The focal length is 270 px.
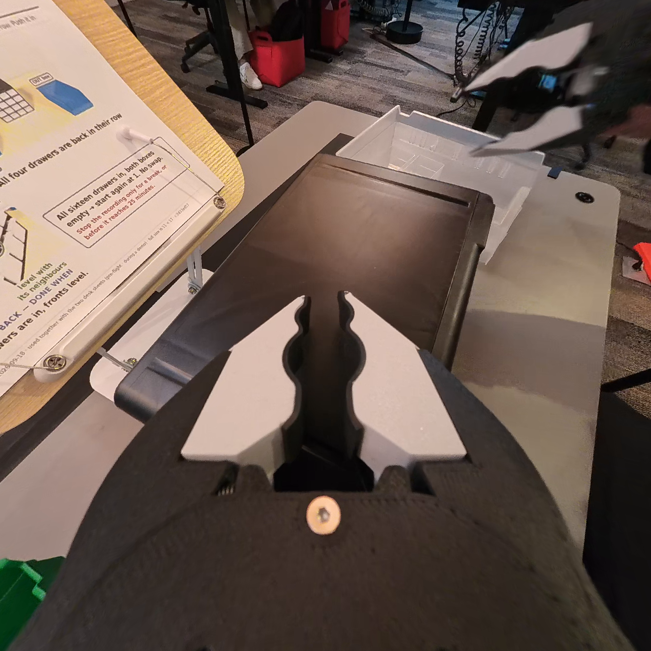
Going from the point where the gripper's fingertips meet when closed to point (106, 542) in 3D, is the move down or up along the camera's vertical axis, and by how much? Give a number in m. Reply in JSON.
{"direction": "down", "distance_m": 0.054}

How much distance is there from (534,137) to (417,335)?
28.8cm

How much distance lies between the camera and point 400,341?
0.10m

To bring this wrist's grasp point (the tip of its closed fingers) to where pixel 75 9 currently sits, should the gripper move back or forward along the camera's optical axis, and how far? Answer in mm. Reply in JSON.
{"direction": "forward", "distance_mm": 73}

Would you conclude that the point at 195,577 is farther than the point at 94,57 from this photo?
No

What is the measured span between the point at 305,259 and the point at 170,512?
0.513ft

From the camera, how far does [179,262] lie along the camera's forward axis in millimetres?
260

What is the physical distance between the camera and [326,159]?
0.25m

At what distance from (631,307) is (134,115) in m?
1.87

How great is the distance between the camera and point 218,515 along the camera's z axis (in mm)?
49

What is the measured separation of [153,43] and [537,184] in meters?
3.93

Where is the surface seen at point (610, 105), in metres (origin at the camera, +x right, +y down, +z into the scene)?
(0.249, -0.193, 0.239)

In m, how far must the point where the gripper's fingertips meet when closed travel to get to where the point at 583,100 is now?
0.32

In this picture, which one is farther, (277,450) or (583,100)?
(583,100)

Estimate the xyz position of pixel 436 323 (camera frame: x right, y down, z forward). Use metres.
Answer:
(0.066, -0.001, 0.163)

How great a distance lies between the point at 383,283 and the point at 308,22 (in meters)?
3.54

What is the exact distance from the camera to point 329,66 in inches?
98.57

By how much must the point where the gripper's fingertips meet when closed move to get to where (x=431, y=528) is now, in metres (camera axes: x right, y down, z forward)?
(0.018, 0.051, -0.104)

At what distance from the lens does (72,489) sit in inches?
11.91

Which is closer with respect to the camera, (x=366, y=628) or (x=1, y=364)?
(x=366, y=628)

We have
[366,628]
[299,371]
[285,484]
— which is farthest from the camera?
[299,371]

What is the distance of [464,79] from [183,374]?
10.011 feet

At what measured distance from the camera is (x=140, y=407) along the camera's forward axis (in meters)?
0.14

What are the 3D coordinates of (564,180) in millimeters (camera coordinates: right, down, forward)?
(513, -312, 587)

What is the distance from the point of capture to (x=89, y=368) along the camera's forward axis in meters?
0.37

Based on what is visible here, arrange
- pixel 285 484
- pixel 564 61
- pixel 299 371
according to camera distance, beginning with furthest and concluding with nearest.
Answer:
pixel 564 61, pixel 299 371, pixel 285 484

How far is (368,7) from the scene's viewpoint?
2.95 metres
